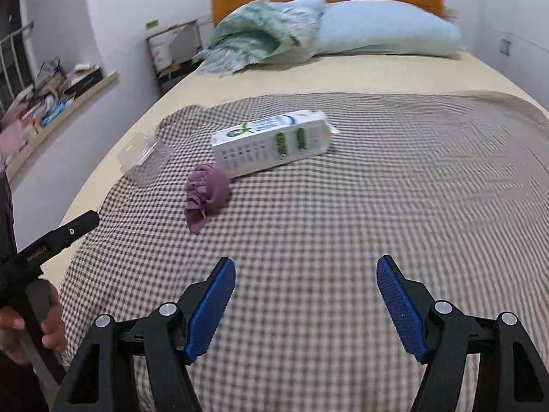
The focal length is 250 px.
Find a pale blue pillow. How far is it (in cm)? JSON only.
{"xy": [353, 26], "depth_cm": 96.8}
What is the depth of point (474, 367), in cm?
18.1
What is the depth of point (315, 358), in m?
0.224
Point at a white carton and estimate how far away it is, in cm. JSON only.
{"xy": [274, 141], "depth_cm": 40.6}
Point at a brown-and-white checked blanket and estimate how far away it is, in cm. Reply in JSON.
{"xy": [488, 209], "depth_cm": 34.2}
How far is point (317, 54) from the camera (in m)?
1.044
